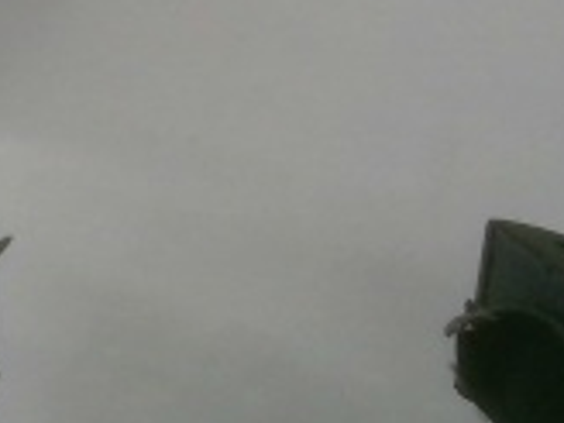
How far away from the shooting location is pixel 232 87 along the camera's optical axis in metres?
0.197

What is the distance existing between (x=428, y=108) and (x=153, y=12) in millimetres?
84

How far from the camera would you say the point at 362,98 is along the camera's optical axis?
197mm

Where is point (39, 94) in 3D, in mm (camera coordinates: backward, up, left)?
(-192, 31, 65)

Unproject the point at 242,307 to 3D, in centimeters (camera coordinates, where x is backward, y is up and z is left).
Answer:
(-15.4, -2.0, 0.9)

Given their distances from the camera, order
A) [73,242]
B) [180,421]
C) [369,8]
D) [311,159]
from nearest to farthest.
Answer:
[180,421] → [73,242] → [311,159] → [369,8]

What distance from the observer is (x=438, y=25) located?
0.219m

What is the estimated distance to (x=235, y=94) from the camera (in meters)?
0.196

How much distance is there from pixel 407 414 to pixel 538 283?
0.198 ft

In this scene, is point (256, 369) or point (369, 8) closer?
point (256, 369)

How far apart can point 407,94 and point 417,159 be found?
2.3cm

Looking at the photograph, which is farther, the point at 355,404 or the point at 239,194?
the point at 239,194

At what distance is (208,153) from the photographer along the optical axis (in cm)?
18.1

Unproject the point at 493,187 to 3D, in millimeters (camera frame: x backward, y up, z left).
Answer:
(-180, 5, -47)

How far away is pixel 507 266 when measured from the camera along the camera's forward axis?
0.095 m

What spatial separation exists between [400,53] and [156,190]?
0.081 meters

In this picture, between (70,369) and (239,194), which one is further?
(239,194)

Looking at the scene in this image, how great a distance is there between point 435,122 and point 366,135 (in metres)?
0.018

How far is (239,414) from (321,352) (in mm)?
21

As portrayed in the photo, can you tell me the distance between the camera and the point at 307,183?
17.7 cm

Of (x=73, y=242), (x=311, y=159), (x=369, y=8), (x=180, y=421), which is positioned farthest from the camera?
(x=369, y=8)

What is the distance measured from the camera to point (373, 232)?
16.9 cm

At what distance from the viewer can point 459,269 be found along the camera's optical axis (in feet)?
0.539
